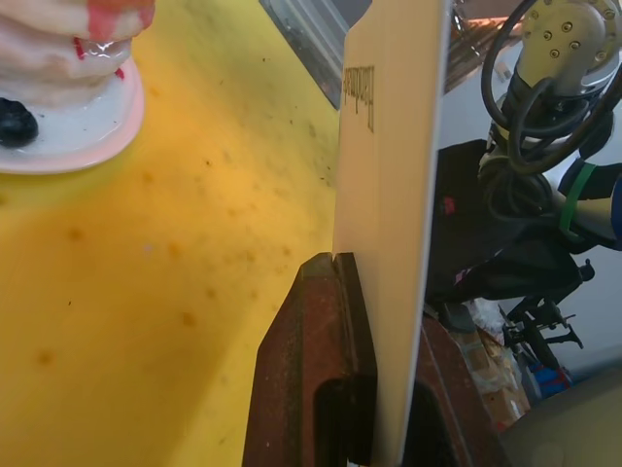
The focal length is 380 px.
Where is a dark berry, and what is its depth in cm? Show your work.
Pixel: (17, 124)
Opposite edges: (19, 102), (19, 147)
Size in the image = 147 - 102 = 45 px
Physical size ≈ 1.2 cm
Depth = focal length × physical size / size in the image = 380 × 1.2 / 45 = 10.1 cm
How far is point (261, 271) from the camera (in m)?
0.183
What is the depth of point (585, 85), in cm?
26.6
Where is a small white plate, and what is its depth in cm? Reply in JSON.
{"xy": [79, 138], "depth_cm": 12.6}
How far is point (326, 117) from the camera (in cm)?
36.5
